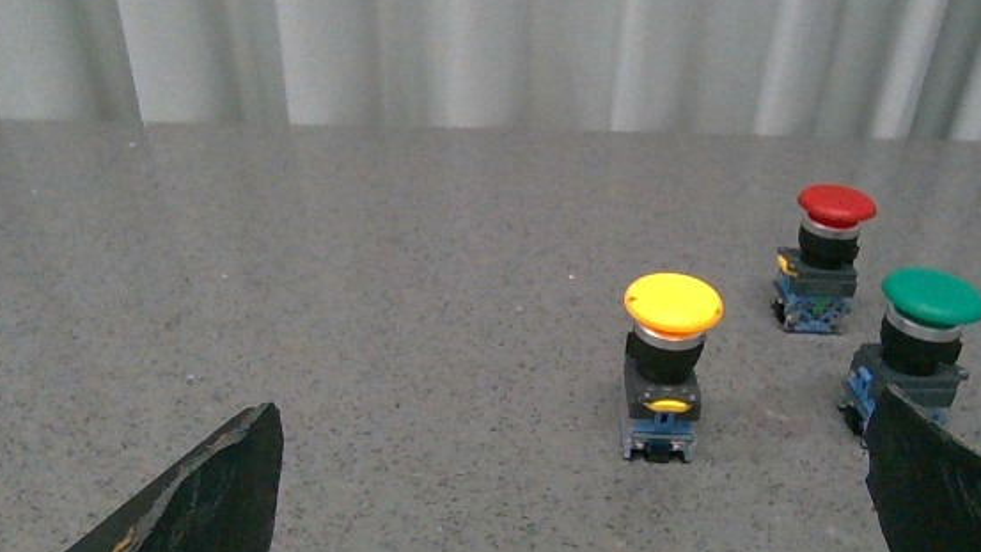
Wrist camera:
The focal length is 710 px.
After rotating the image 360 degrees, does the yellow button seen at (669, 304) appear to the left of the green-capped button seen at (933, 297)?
yes
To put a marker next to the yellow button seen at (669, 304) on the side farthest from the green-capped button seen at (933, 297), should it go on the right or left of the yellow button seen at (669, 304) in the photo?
left
